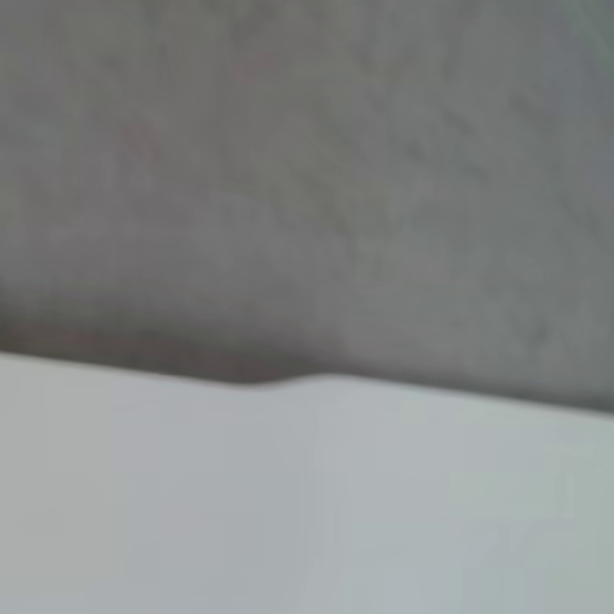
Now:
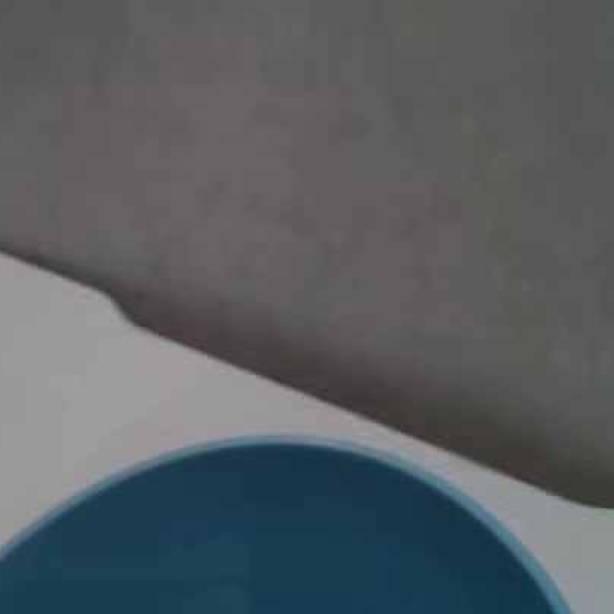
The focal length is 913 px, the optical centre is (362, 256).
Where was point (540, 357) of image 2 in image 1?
[186, 256]
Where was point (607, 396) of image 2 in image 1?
[259, 282]
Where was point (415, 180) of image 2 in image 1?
[3, 87]
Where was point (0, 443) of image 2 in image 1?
out of view
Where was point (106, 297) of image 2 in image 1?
out of view
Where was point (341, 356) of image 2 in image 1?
out of view
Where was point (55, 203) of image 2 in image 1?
out of view
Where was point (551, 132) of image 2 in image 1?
[125, 6]
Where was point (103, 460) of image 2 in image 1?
out of view
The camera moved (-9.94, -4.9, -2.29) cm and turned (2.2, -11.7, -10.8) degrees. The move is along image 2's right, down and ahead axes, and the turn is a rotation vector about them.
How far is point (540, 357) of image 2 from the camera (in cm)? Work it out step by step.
In image 1: (186, 256)
Lens distortion: small
Without the rotation = (186, 256) rotated by (-2.2, 11.7, 10.8) degrees = (373, 276)
Disparity in x = 373 - 540 = -167 px
Pixels from centre = 373 - 362 = 11 px
Depth = (focal length * move right - pixels from centre * move ahead) / disparity = (913 * (-9.94) - 11 * (-2.29)) / (-167) = (-9075.22 - (-25.19)) / (-167) = -9050.03 / (-167) = 54.2 cm
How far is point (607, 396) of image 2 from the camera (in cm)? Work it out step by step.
In image 1: (259, 282)
Lens distortion: small
Without the rotation = (259, 282) rotated by (-2.2, 11.7, 10.8) degrees = (439, 315)
Disparity in x = 439 - 607 = -168 px
Pixels from centre = 439 - 362 = 77 px
Depth = (focal length * move right - pixels from centre * move ahead) / disparity = (913 * (-9.94) - 77 * (-2.29)) / (-168) = (-9075.22 - (-176.33)) / (-168) = -8898.89 / (-168) = 53.0 cm
